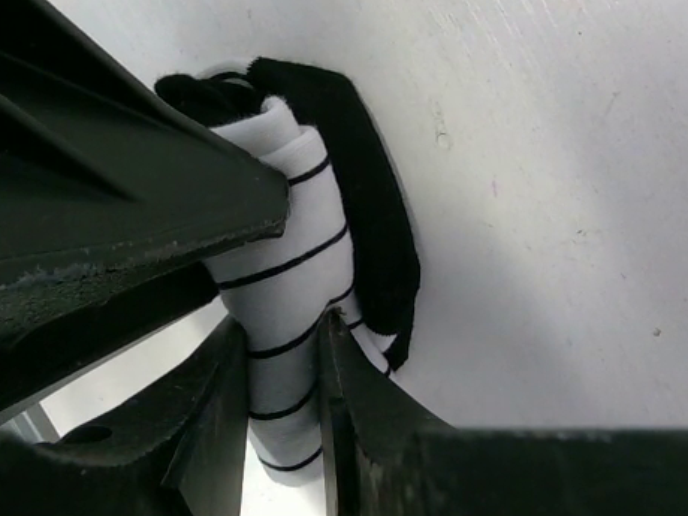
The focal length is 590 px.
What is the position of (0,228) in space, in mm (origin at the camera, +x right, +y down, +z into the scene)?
(-43, -4, 71)

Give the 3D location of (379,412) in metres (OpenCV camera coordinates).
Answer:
(0.005, 0.022, 0.084)

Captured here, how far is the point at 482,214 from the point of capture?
0.426 ft

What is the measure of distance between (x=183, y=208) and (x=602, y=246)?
8.2cm

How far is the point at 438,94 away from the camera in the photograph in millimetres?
125

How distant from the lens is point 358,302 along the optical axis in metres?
0.14

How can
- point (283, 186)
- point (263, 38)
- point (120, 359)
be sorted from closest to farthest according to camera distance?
point (283, 186) → point (263, 38) → point (120, 359)

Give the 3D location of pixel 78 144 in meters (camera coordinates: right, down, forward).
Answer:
(-0.042, -0.018, 0.089)

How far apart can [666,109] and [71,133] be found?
101 millimetres

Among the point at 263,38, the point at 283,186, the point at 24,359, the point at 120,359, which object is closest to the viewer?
the point at 24,359

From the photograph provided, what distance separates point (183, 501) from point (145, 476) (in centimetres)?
1.3

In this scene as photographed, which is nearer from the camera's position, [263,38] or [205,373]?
[205,373]

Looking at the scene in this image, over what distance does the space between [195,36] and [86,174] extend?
79 mm

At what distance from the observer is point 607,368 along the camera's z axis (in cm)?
12.9

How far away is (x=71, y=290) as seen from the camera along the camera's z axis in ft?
0.25

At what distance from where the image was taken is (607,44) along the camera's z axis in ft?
0.35

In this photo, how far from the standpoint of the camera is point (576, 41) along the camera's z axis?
0.356ft

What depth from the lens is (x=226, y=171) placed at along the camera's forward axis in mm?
109

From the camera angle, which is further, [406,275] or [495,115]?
[406,275]

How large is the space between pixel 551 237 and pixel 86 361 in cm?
9.4

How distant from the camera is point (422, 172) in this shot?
0.435ft

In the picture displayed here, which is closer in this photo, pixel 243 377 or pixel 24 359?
pixel 24 359

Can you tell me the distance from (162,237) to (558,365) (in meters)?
0.09
